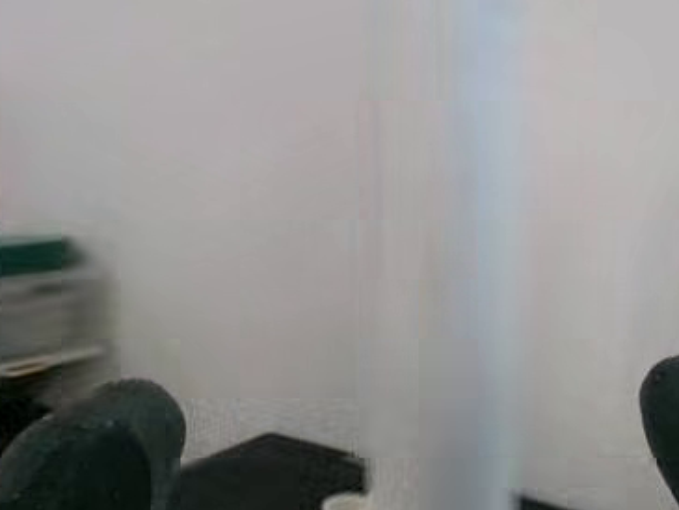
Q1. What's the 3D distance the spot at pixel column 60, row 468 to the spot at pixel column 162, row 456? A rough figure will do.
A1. 2 cm

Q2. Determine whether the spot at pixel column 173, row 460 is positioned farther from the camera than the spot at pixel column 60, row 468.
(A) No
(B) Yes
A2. B

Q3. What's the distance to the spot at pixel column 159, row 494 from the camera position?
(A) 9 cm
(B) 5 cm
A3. A

